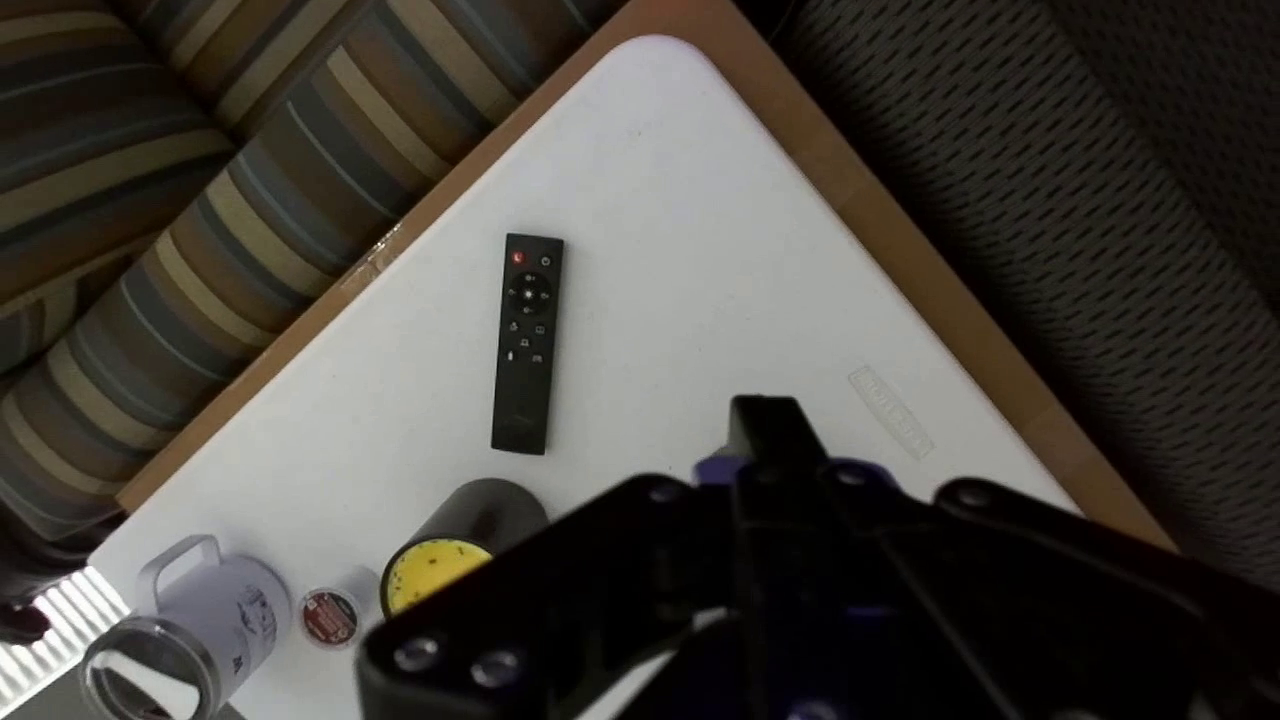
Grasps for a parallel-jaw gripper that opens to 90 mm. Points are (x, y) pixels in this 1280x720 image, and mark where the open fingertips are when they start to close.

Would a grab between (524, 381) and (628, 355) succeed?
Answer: No

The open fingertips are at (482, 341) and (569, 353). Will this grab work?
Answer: Yes

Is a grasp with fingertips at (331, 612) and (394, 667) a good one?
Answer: No

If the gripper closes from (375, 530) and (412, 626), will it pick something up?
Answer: No

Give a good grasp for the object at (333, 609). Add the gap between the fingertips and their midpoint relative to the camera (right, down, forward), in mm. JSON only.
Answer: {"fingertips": [[320, 561], [367, 622]], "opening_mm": 58, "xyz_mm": [-223, 173, 551]}

